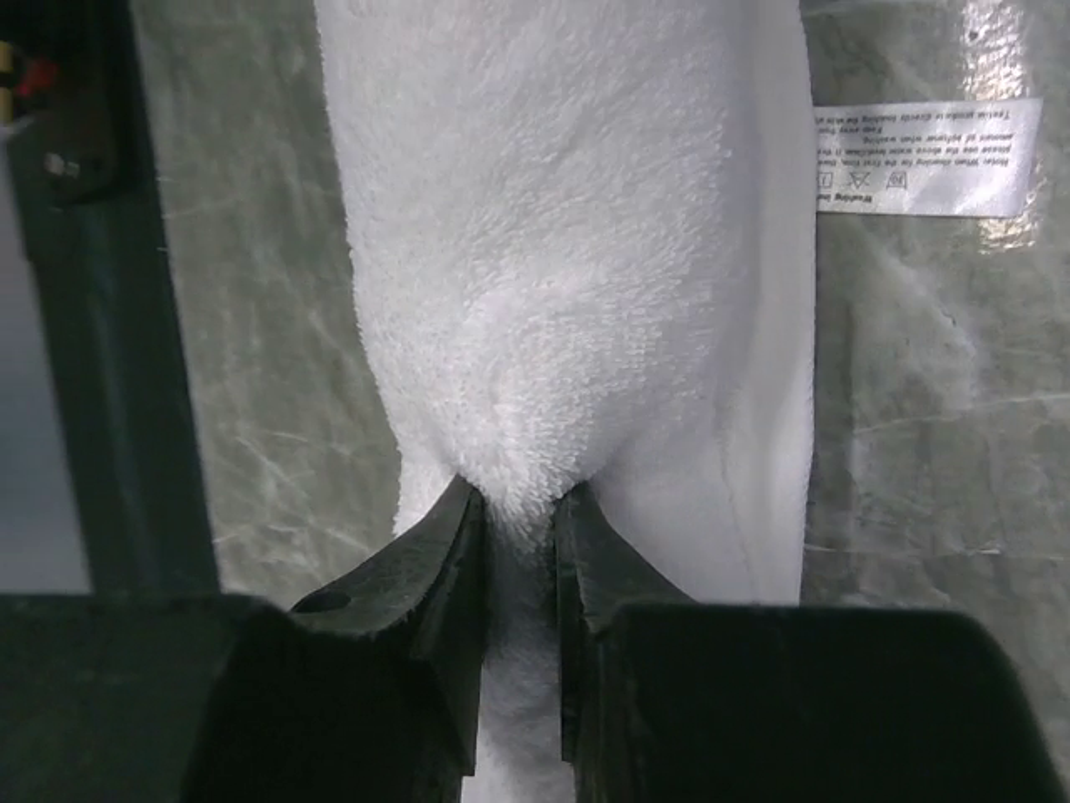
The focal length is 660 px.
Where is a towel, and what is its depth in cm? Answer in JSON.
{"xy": [552, 251], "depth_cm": 12.0}
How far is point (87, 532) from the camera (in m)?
0.369
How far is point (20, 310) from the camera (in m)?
0.377
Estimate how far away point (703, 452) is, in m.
0.139
